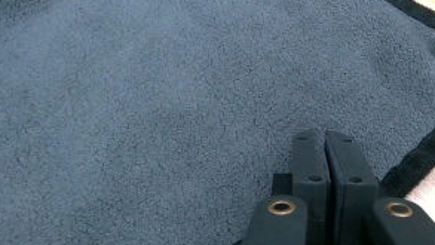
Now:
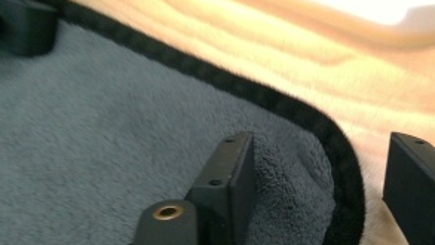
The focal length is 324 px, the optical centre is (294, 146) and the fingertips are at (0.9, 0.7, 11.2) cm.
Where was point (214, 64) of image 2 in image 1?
out of view
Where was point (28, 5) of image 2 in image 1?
out of view
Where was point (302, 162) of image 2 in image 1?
[432, 54]
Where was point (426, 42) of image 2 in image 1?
out of view
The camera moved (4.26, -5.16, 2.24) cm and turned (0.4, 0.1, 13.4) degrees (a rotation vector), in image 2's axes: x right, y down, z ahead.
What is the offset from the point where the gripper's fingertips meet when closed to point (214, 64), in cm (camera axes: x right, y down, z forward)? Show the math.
In image 1: out of view, so can't triangulate
Depth: about 14.3 cm
Right of the camera = (x - centre x) * depth / focal length = (214 - 294) * 14.3 / 324 = -3.5 cm
Down from the camera = (y - centre y) * depth / focal length = (64 - 146) * 14.3 / 324 = -3.6 cm
From the fingertips = (right, down, depth) - fingertips = (-3.5, -3.6, 14.3) - (0.9, 0.7, 11.2) = (-4.4, -4.3, 3.1) cm
Would closing now pinch that exact spot? no
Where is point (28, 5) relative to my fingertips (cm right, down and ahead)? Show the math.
In image 1: out of view, so can't triangulate
Depth: about 13.7 cm
Right of the camera: about -11.4 cm
Down from the camera: about -6.1 cm
From the fingertips = (right, down, depth) - fingertips = (-11.4, -6.1, 13.7) - (0.9, 0.7, 11.2) = (-12.3, -6.8, 2.5) cm
Would closing now pinch that exact spot? no
